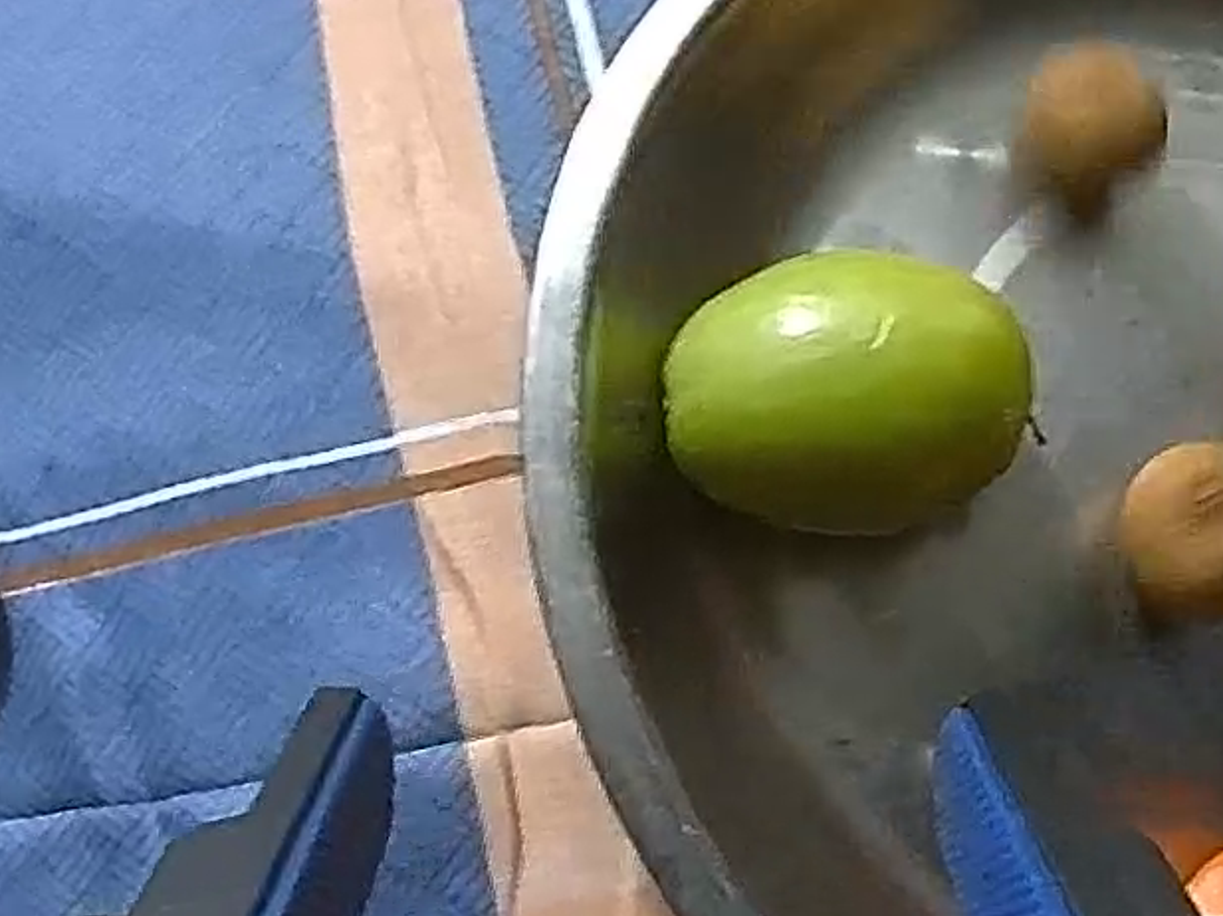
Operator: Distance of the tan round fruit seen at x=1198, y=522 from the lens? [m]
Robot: Roughly 0.171 metres
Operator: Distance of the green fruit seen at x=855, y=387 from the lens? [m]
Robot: Roughly 0.158 metres
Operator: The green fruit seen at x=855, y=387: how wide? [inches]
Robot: Roughly 2.0 inches
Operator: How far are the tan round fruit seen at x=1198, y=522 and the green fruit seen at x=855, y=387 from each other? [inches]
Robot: Roughly 2.4 inches
